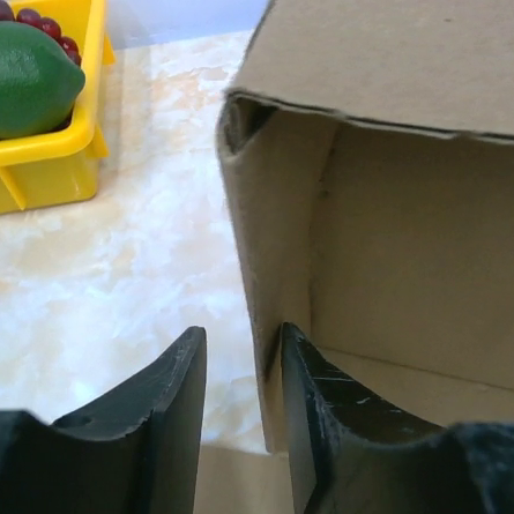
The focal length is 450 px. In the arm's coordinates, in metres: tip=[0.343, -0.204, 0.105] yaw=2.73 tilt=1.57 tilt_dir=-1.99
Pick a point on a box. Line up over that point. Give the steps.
Box: pixel (44, 170)
Going straight down, the gripper lands at: (255, 437)
Offset right in the picture ≈ -0.136 m
Offset up in the picture ≈ 0.166 m
Picture right, in the arm's axes = (cos(yaw), sin(yaw)) = (cos(2.73), sin(2.73)) = (-0.916, 0.400)
Picture up, in the arm's axes = (-sin(yaw), cos(yaw)) = (-0.400, -0.916)
Move = offset right × picture right + offset up × picture up = -0.136 × (-0.916, 0.400) + 0.166 × (-0.400, -0.916) = (0.058, -0.206) m
Goal = tip + move = (0.343, -0.204) + (0.058, -0.206) = (0.401, -0.410) m
Length of the move = √(0.058² + (-0.206)²) = 0.214 m
Lined up to begin with (within 0.02 m)? 0.214 ≥ 0.02, so no
